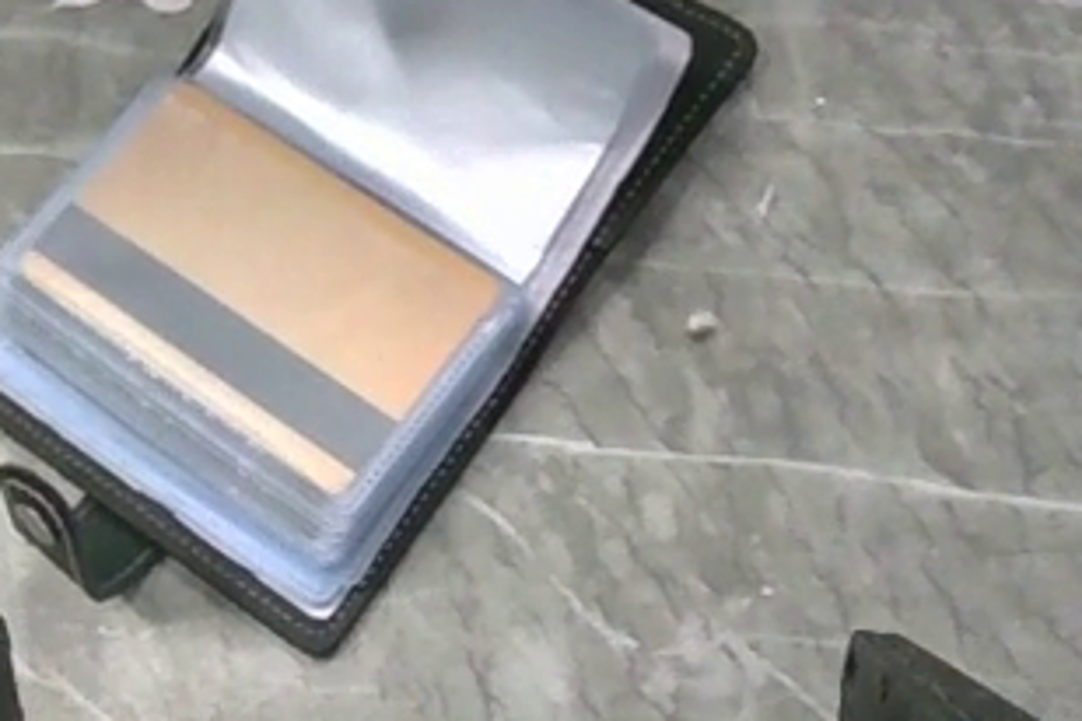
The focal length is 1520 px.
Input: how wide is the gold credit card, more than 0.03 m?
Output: Yes.
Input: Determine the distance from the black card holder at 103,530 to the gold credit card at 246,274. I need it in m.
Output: 0.061
